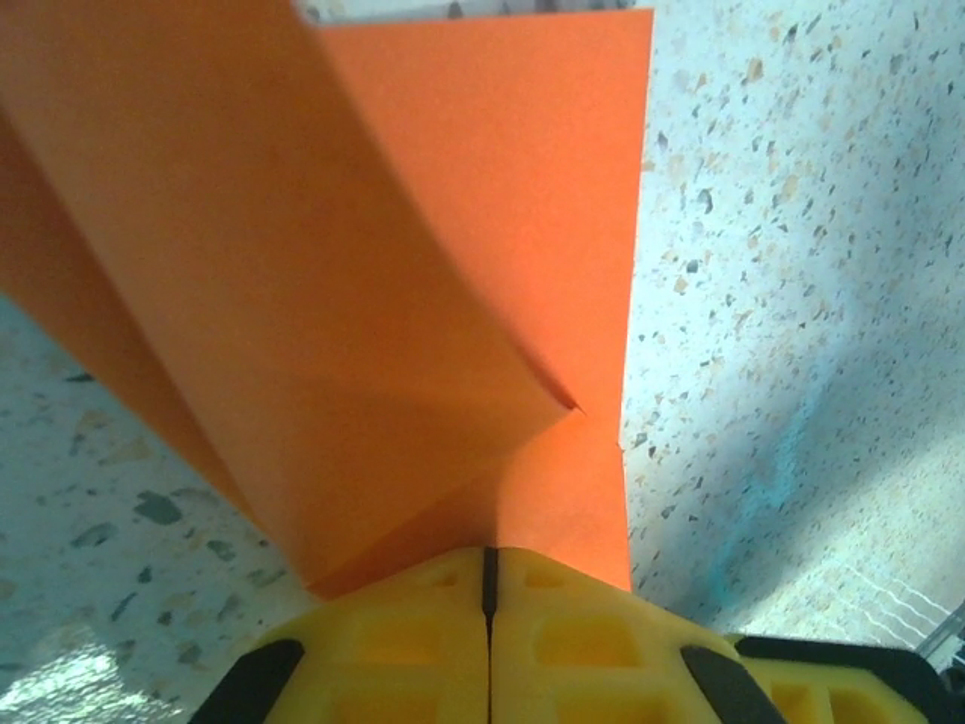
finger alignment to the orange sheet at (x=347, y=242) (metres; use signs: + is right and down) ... (-0.015, -0.057)
